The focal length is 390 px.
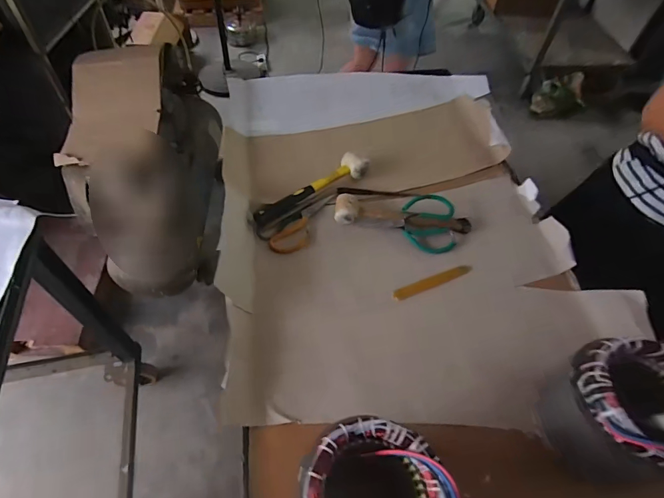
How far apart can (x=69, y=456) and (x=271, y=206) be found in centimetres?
127.9

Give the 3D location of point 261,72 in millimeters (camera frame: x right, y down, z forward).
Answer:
(-494, -1224, 2661)

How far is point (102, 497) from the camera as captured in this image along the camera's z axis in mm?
1302

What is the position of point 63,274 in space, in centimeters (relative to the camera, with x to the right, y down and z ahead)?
(-60.8, 5.8, 83.7)

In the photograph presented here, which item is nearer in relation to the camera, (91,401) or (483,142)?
(483,142)

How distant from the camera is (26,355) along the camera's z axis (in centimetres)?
140.1

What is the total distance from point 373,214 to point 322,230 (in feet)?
0.350

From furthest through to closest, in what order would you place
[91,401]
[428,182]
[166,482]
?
[91,401]
[166,482]
[428,182]

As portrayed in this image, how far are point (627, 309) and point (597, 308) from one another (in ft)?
0.129

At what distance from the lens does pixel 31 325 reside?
132.2 centimetres

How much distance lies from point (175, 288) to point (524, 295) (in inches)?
45.20

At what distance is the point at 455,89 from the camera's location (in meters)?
1.140

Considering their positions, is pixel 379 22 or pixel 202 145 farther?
pixel 202 145

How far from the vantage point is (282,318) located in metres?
0.657

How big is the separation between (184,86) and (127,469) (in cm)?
149.6

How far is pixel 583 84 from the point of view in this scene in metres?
2.315

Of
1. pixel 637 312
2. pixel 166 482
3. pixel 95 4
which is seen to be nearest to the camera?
pixel 637 312

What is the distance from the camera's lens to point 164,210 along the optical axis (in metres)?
1.346

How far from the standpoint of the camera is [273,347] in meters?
0.620

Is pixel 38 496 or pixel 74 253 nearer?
pixel 38 496

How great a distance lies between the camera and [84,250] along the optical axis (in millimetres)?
1515

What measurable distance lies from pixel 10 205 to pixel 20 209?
2.4 cm

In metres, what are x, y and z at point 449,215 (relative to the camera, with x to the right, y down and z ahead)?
(0.224, -0.065, 0.766)
